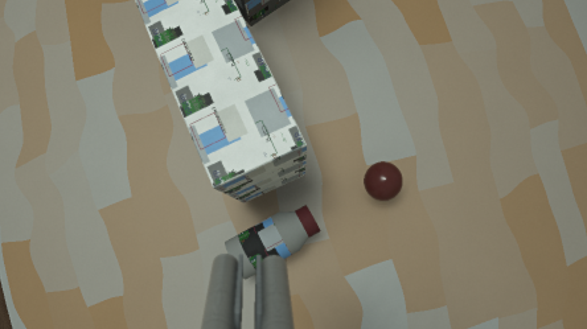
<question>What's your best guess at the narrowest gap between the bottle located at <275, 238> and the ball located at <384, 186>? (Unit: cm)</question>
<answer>About 6.0 centimeters</answer>
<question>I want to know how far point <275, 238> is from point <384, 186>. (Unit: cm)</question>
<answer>About 11.5 centimeters</answer>
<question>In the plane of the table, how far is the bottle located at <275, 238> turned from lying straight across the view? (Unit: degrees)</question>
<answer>About 29°</answer>
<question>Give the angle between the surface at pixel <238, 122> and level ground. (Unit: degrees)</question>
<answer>About 0°</answer>
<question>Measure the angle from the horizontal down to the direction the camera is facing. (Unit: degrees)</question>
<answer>About 81°</answer>
